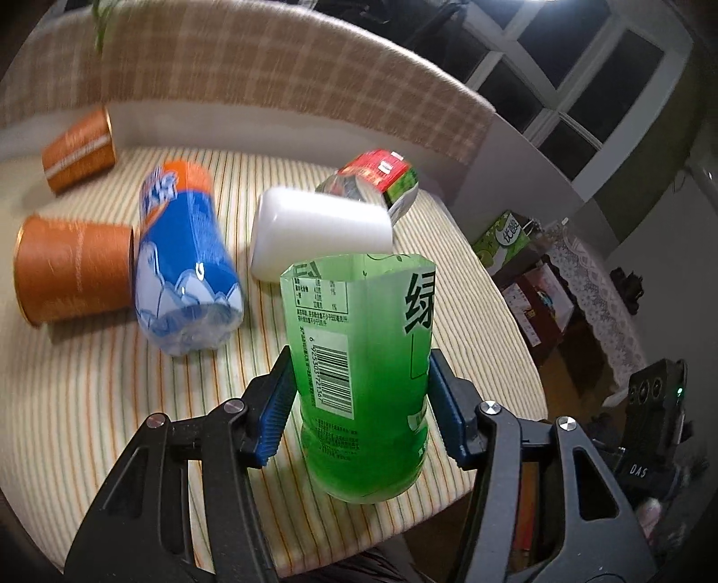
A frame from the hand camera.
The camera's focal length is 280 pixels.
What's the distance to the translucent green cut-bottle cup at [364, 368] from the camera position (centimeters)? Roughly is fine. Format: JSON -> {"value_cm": 8}
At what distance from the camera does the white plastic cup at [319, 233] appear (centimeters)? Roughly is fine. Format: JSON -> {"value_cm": 18}
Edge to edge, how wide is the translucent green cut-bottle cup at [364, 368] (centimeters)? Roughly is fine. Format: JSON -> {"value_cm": 5}
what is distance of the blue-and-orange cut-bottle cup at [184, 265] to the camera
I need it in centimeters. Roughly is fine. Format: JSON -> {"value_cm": 12}
